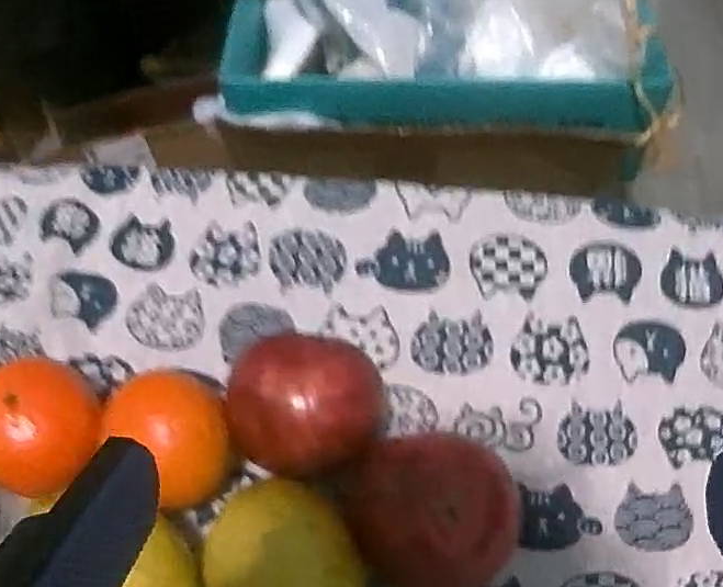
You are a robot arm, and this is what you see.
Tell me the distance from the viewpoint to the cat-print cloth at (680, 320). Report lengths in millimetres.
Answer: approximately 334 millimeters
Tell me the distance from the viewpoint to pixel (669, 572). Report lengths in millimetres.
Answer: approximately 275 millimeters
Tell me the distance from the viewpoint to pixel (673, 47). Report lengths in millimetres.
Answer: approximately 1074 millimeters
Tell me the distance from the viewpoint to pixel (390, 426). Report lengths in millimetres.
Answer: approximately 326 millimeters
